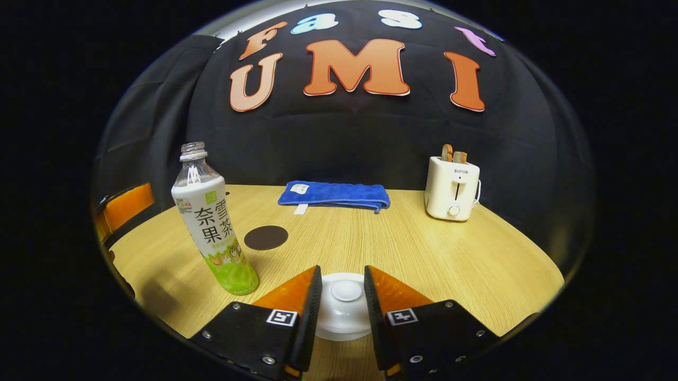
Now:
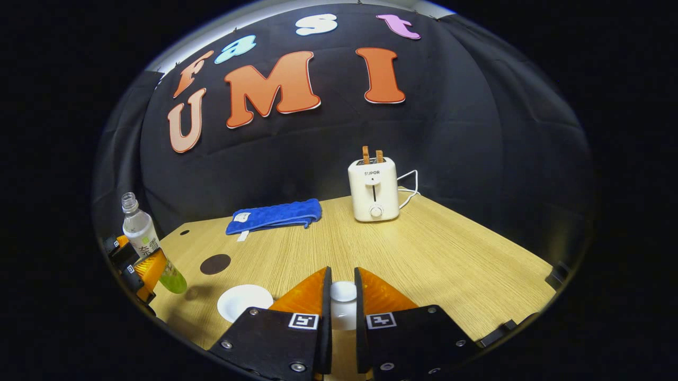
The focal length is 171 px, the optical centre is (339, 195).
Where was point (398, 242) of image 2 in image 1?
[472, 243]
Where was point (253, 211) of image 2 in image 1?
[313, 185]
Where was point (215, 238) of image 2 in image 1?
[263, 206]
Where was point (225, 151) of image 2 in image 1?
[296, 117]
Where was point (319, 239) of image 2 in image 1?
[395, 228]
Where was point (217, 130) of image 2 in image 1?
[290, 95]
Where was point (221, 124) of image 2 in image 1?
[297, 90]
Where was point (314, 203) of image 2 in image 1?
[381, 190]
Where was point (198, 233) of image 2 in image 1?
[240, 197]
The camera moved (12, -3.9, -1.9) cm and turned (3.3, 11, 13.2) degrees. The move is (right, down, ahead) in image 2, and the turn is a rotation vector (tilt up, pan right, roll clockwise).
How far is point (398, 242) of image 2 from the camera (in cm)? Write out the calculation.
In image 1: (472, 243)
Lens distortion: too large to triangulate
Depth by eye ≈ 32.2 cm
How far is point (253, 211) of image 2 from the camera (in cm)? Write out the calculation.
In image 1: (313, 185)
Lens distortion: too large to triangulate
Depth by eye ≈ 57.9 cm
